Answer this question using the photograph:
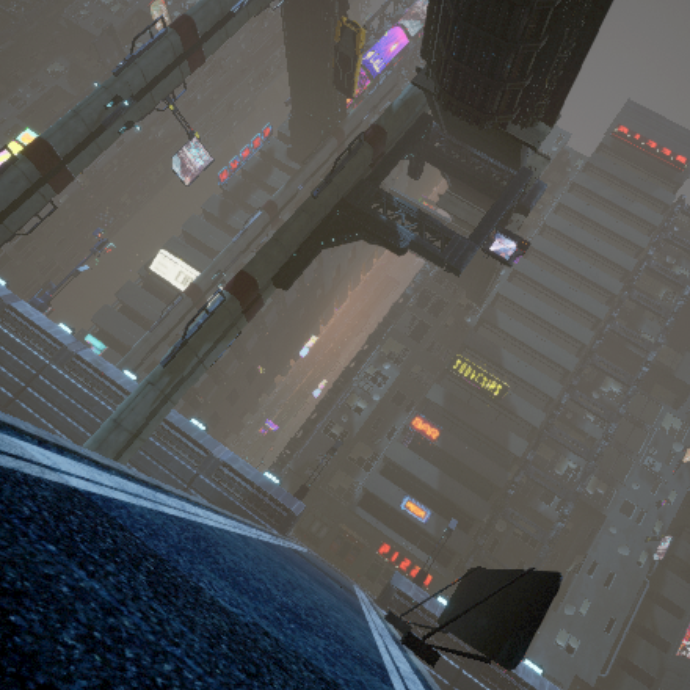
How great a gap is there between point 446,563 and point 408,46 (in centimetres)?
5541

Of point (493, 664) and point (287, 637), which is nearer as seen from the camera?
point (287, 637)

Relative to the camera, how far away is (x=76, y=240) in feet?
199

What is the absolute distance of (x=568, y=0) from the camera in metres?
15.6

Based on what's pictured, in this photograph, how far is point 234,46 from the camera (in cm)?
6637

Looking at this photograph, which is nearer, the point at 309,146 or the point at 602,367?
the point at 602,367

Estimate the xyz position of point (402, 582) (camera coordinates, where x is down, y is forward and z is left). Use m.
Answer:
(13.55, 27.13, -3.27)

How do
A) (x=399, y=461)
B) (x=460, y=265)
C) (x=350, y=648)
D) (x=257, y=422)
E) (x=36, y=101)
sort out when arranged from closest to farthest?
(x=350, y=648)
(x=460, y=265)
(x=399, y=461)
(x=36, y=101)
(x=257, y=422)

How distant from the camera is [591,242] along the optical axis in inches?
1858

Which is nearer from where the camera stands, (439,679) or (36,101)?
(439,679)

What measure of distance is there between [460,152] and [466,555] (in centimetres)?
2832

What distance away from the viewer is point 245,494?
28.8 meters

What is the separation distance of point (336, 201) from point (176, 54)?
36.0 feet

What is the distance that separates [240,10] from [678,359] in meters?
44.5

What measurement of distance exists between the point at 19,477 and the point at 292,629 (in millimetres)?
2261

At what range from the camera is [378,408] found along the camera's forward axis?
43.6 metres

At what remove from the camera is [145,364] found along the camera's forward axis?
120 feet

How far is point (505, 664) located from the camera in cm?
869

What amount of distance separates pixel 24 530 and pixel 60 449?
8.88 feet

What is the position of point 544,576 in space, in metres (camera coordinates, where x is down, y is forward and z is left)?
(4.73, 9.66, -4.08)

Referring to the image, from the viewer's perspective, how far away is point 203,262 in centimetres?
4853

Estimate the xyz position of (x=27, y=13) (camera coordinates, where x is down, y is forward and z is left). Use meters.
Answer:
(-36.59, 61.54, 35.38)

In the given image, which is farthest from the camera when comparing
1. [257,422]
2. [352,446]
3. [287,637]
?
[257,422]
